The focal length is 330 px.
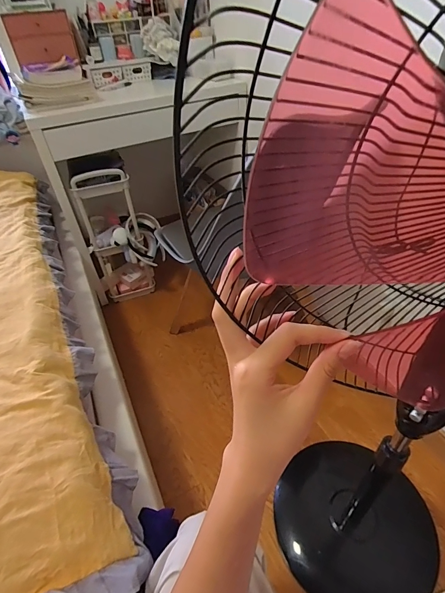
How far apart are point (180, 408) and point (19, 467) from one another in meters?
0.621

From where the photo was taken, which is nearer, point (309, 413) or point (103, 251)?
point (309, 413)

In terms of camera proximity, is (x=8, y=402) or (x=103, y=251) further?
(x=103, y=251)

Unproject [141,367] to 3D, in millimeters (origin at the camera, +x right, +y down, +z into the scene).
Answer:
(-287, 253, 1182)

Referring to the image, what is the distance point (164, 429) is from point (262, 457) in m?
0.858

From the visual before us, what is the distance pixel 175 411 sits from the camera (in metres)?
1.036

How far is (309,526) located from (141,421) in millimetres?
654

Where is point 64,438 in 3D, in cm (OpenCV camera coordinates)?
(-23.3, 20.9, 48.7)

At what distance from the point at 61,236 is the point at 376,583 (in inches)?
55.15

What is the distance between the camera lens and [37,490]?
425mm

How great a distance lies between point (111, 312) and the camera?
1390 millimetres

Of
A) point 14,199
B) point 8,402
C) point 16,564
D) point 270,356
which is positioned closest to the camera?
point 270,356

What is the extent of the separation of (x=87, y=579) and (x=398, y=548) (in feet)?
2.195

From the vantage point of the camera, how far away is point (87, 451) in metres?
0.488

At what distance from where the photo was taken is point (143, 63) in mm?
1260

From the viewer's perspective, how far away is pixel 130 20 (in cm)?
121.7

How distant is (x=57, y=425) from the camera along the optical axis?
50.0 centimetres

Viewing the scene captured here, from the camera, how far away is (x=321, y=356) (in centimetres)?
22.5

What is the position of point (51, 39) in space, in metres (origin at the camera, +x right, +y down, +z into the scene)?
(-0.557, -0.840, 1.080)

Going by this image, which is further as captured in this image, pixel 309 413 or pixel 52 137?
pixel 52 137

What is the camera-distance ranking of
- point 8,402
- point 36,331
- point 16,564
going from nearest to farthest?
1. point 16,564
2. point 8,402
3. point 36,331

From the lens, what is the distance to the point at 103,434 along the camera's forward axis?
562 mm

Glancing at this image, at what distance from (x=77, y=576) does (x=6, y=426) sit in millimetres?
226
